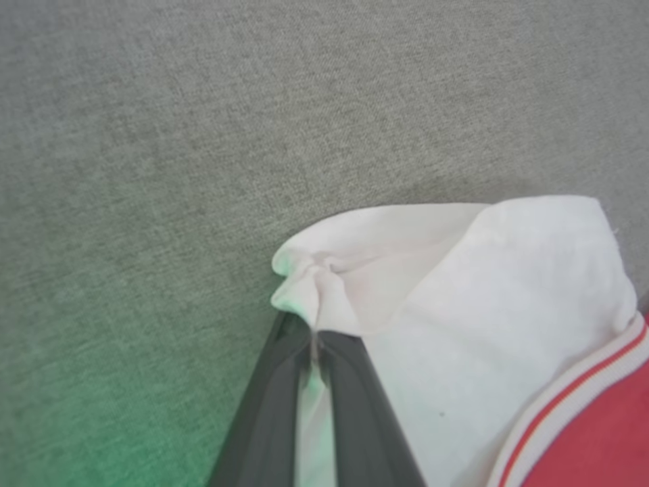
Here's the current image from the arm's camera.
the spot at <213, 28> depth estimate - 11 cm
can pixel - can not visible
the spot at <485, 327> distance from viewpoint - 13 cm
the soft green glow @ <110, 419> range from camera - 10 cm
